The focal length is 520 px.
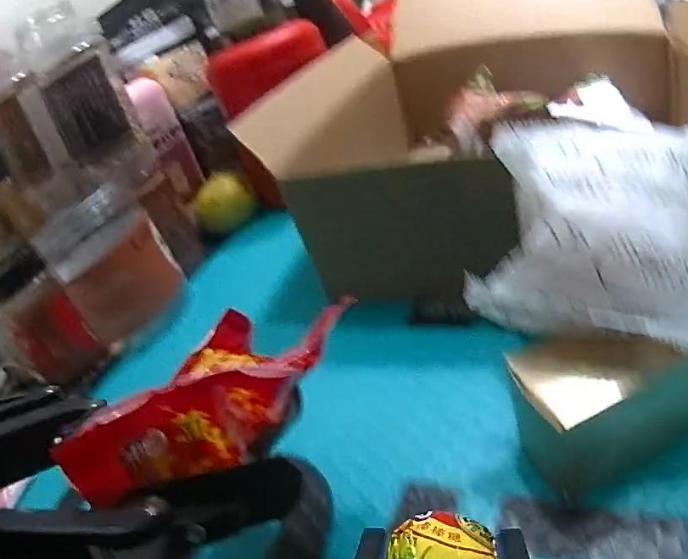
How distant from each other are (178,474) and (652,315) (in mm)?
135

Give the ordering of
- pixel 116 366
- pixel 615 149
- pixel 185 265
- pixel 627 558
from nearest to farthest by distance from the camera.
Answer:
pixel 627 558
pixel 615 149
pixel 116 366
pixel 185 265

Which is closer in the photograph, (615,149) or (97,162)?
(615,149)

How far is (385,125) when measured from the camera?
411 millimetres

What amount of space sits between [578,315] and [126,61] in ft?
1.591

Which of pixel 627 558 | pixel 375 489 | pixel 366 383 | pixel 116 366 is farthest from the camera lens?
pixel 116 366

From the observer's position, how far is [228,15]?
15.18 inches

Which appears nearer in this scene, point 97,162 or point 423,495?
point 423,495

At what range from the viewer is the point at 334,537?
179mm

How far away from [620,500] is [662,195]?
0.105m

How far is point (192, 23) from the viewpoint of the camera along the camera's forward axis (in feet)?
1.495

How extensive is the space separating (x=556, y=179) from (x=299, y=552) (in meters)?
0.163

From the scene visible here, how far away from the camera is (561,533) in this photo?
148mm

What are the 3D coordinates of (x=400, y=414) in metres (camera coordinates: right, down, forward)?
(0.024, 0.058, 0.219)

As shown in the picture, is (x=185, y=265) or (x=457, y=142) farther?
(x=185, y=265)

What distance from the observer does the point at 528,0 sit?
1.271 ft

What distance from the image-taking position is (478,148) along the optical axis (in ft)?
1.112

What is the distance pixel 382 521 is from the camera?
0.178 meters

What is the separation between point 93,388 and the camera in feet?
1.139

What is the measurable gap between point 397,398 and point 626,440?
0.348ft

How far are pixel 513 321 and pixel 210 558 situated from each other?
0.501ft

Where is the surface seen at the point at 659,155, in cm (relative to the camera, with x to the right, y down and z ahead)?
(10.2, -4.8, 15.1)

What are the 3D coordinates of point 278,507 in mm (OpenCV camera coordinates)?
(-20, 62, 135)
